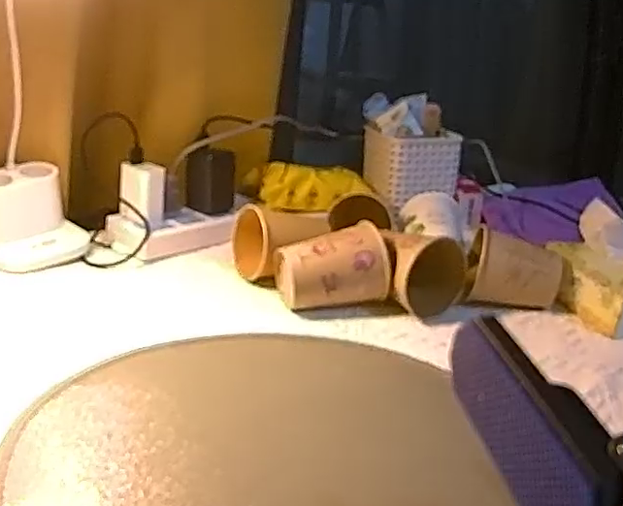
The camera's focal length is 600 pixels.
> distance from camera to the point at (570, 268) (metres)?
The estimated depth of the point at (570, 268) from the camera is 0.524 m.
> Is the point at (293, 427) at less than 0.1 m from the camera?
nope
